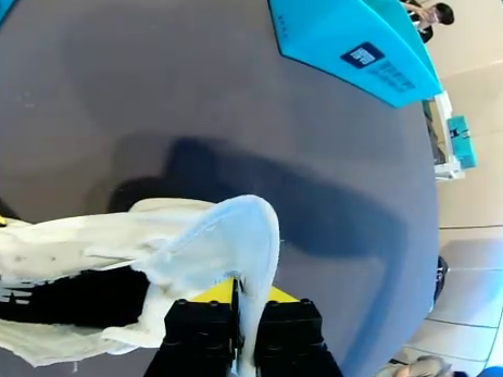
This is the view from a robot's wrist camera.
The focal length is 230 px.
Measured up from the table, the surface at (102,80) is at 0.0 centimeters.
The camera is 20.2 centimeters above the table.
